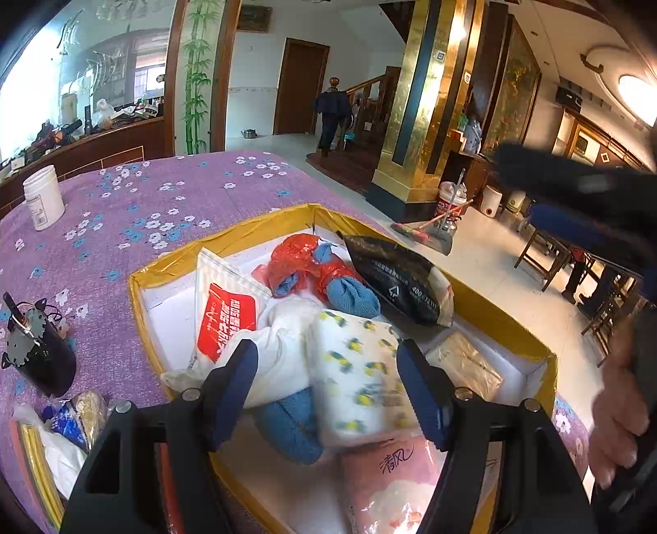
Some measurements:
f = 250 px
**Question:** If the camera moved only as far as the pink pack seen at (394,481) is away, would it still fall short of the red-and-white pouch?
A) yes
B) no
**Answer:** A) yes

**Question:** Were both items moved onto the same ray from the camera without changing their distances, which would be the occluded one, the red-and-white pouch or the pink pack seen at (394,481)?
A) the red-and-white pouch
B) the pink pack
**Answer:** A) the red-and-white pouch

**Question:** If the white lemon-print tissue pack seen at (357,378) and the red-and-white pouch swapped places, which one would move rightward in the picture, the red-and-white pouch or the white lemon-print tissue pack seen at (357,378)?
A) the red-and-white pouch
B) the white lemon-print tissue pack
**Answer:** A) the red-and-white pouch

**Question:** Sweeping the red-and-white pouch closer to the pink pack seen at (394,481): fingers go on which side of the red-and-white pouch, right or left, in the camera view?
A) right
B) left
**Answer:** B) left

